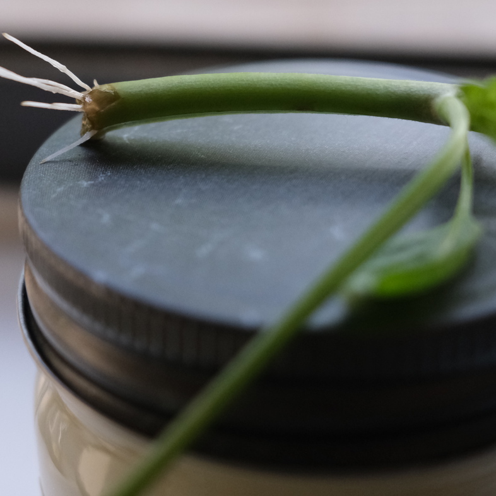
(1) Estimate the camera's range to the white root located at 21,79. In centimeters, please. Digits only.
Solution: 16.7
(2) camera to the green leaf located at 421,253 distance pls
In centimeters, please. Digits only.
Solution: 12.9
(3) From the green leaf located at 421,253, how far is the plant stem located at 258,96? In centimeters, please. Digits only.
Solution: 4.0
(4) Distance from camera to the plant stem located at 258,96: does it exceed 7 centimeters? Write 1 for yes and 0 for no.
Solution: 1
